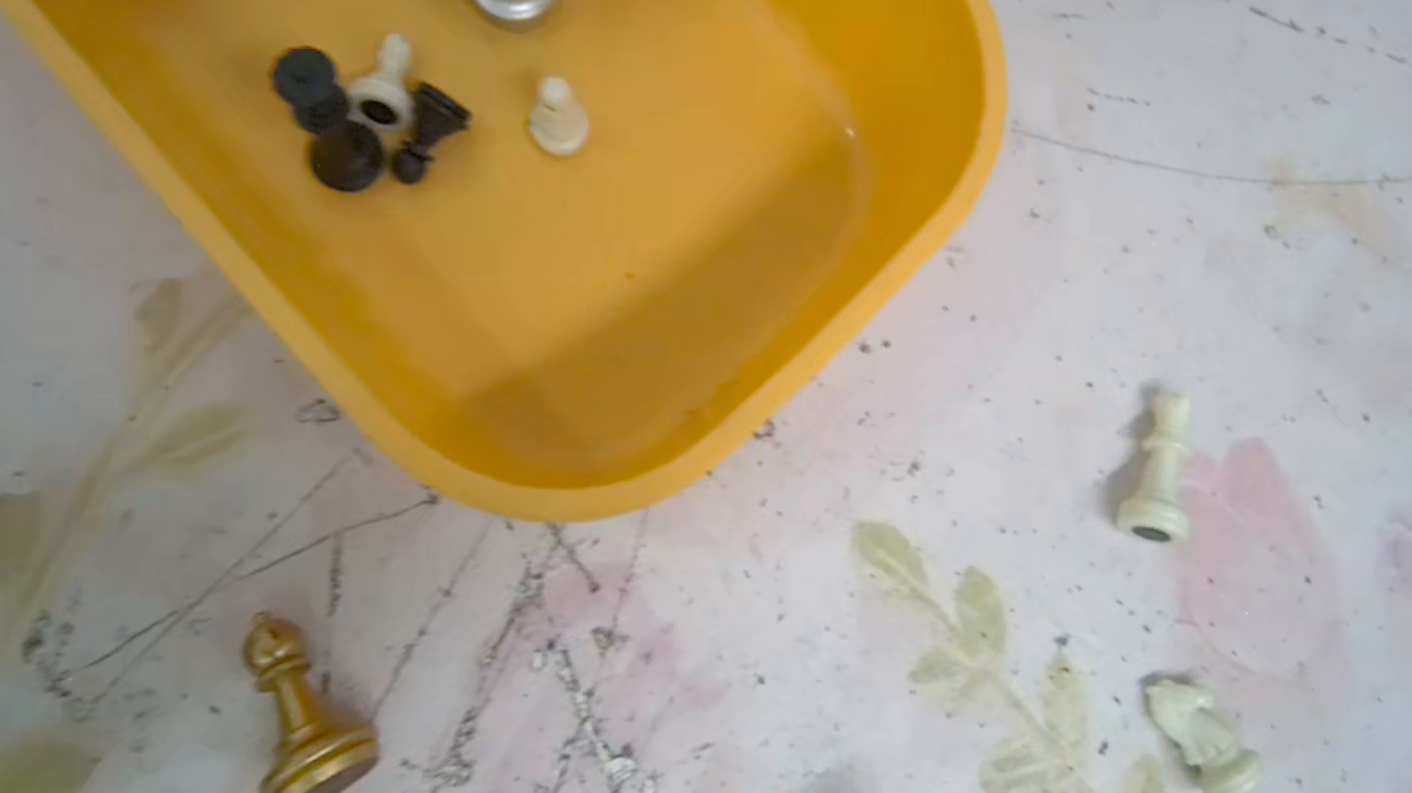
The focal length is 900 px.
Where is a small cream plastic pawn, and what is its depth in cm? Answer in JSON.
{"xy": [1148, 513], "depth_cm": 24.7}
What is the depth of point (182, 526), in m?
0.22
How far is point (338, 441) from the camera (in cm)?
22.7
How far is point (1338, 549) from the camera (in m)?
0.27
